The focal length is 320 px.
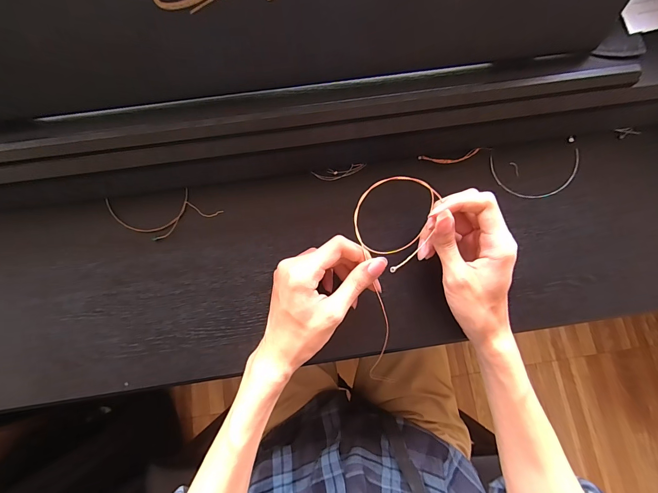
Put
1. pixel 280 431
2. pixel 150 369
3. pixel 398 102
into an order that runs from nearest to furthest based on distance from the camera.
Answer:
pixel 398 102, pixel 150 369, pixel 280 431

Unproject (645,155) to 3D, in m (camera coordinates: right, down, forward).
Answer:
(0.335, -0.097, 0.341)

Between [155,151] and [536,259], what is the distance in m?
0.386

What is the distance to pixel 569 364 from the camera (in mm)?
1023

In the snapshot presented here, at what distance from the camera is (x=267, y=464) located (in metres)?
0.410

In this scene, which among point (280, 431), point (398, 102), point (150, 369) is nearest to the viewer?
point (398, 102)

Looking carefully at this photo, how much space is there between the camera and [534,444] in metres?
0.285

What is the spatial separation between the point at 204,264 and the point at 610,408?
50.70 inches

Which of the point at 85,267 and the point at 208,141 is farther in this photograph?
the point at 85,267

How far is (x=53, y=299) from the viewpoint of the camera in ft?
1.064

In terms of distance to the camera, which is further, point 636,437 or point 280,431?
point 636,437

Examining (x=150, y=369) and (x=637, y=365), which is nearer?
(x=150, y=369)

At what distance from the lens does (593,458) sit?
3.141 ft

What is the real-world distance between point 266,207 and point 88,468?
86.6 cm

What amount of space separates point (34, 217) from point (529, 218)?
1.667 ft

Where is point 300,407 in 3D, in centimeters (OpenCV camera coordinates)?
(-4.2, 23.8, 47.7)

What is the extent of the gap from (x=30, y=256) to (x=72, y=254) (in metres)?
0.044

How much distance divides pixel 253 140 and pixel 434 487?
0.446 metres

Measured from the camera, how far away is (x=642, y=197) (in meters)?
0.341

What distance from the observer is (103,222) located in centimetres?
32.6

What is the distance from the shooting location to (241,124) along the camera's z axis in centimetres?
27.1

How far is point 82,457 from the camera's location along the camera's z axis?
2.487ft

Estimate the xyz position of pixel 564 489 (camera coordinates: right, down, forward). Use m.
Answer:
(0.207, 0.214, 0.282)
